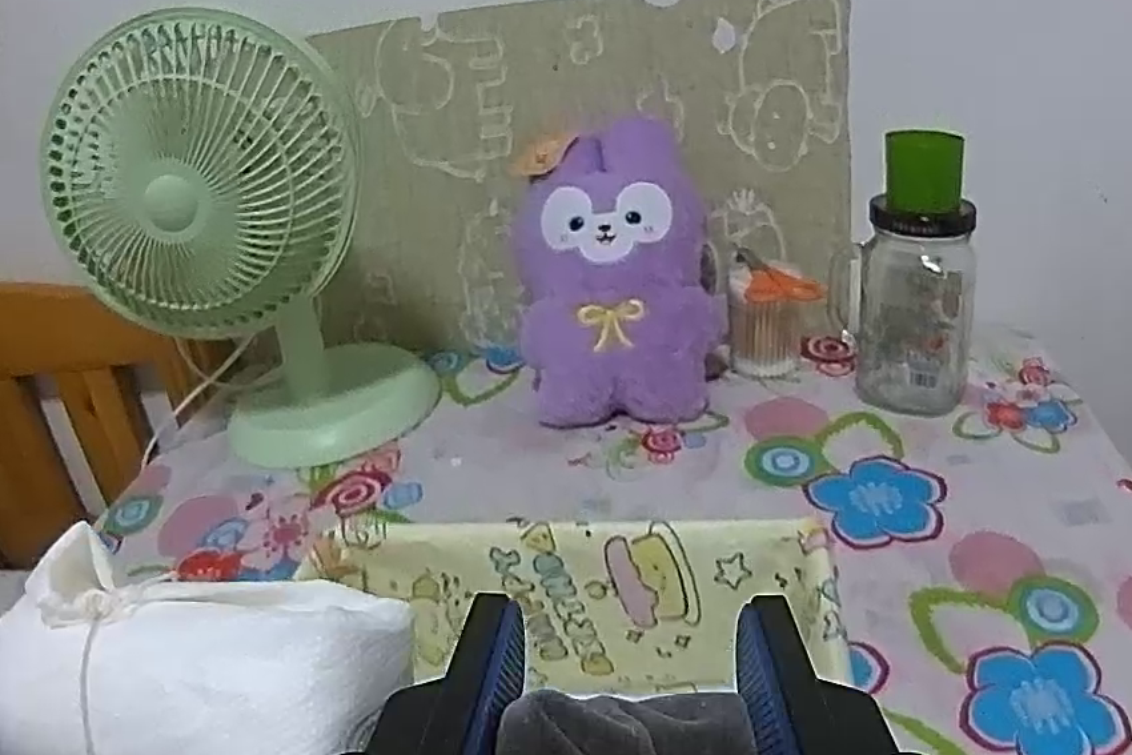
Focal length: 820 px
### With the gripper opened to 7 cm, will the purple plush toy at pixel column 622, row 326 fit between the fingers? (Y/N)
N

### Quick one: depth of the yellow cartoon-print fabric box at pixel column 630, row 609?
31.2 cm

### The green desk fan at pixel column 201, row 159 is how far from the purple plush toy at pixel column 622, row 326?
28.9 cm

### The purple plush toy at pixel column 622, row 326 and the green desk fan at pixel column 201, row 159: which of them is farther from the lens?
The purple plush toy

